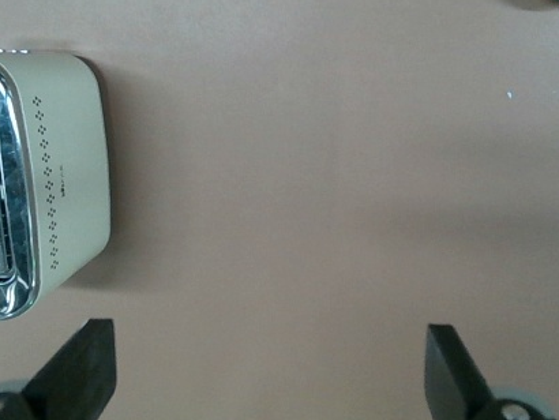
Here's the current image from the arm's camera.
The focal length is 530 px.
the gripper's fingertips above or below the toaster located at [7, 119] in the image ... below
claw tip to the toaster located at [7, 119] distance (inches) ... 16
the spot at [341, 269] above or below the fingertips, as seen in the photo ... above
